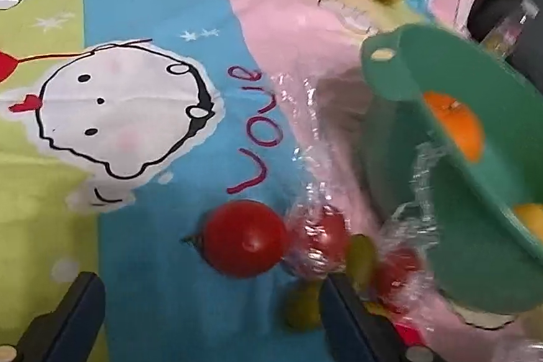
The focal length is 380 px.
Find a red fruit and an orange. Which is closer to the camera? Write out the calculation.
Red fruit: at (242, 239), depth ≈ 14.7 cm
Orange: at (456, 118), depth ≈ 20.6 cm
Comparison: 14.7 < 20.6
Closer to the camera: red fruit
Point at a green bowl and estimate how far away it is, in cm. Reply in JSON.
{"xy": [491, 267], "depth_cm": 13.9}
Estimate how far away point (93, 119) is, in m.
0.19
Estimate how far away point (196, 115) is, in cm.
21.0
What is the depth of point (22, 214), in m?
0.14
